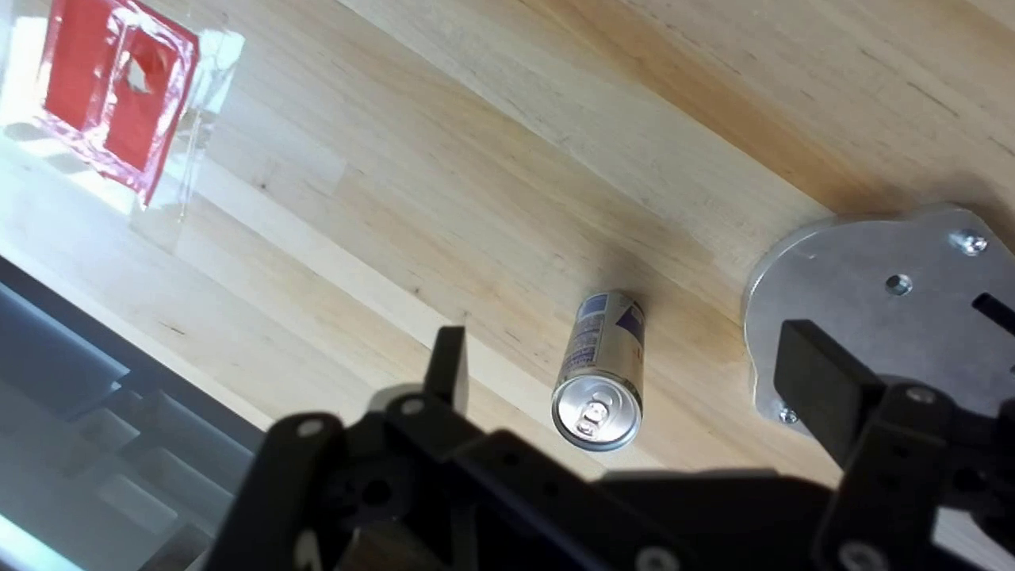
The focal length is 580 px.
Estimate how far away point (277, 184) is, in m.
0.474
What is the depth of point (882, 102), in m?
0.362
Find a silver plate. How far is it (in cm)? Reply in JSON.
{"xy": [917, 334], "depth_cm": 38.6}
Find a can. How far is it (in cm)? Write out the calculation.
Position in the image: (597, 391)
Opposite edges: (561, 369), (642, 372)
Size in the image = √((642 - 561)² + (372 - 369)²) = 81 px
True size ≈ 4.9 cm
Distance = focal length × true size / size in the image = 580 × 4.9 / 81 = 35.1 cm
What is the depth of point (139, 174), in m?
0.500
